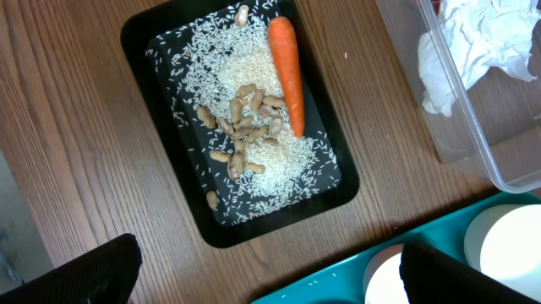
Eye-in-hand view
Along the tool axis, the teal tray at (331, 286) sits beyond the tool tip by 16.7 centimetres.
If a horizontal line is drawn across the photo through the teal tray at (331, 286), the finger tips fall above it.
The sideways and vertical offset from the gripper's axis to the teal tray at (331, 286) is 7.7 centimetres right and 23.4 centimetres down.
